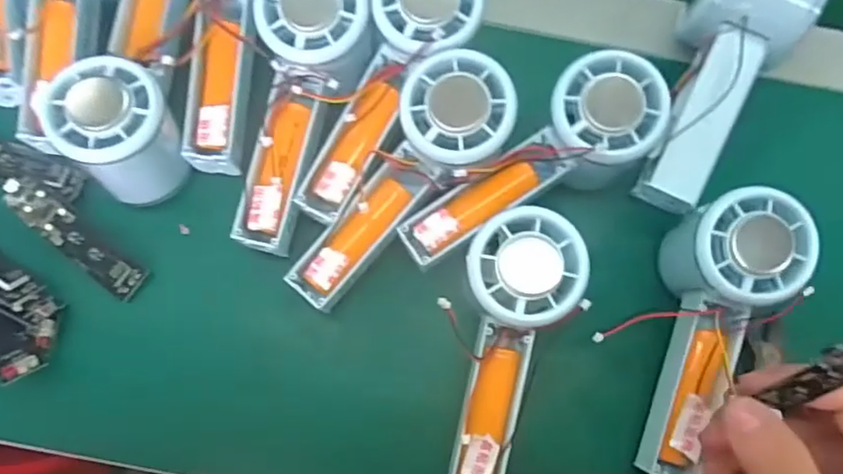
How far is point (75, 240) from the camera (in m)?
0.324
